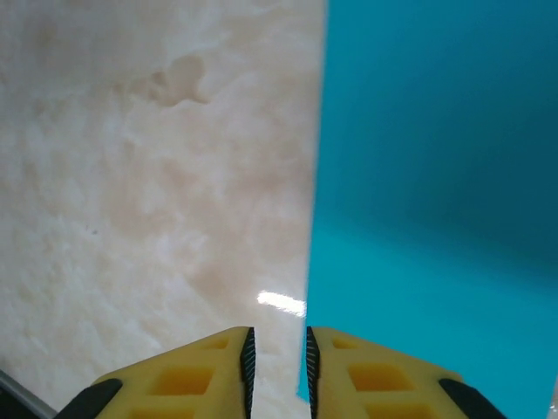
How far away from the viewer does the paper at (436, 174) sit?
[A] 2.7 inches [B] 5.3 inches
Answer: B
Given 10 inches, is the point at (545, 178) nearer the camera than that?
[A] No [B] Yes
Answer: B
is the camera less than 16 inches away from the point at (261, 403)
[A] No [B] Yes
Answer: B
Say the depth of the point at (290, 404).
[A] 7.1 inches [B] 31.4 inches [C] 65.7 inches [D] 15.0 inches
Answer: A
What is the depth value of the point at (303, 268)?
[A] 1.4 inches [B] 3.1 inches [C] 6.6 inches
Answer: C
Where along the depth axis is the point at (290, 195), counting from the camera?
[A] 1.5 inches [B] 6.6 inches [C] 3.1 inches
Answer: B
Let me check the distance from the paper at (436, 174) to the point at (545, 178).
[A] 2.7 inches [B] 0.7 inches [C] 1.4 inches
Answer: C
